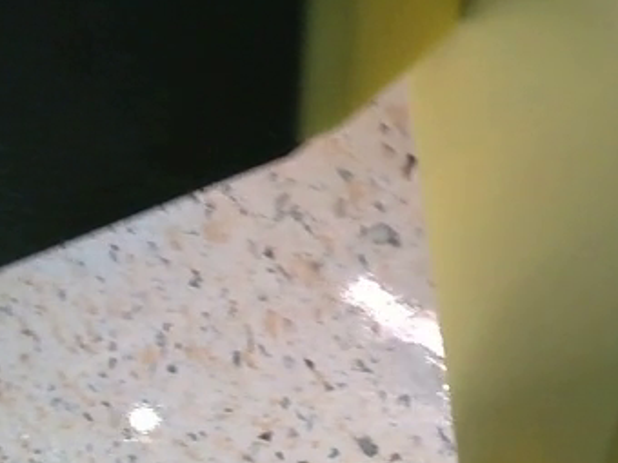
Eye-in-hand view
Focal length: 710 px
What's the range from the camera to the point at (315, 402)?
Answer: 13 cm
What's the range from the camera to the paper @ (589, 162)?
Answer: 9 cm
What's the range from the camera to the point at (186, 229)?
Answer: 14 cm
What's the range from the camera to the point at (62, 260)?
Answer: 17 cm
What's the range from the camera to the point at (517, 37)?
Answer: 9 cm
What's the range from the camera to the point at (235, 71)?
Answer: 6 cm
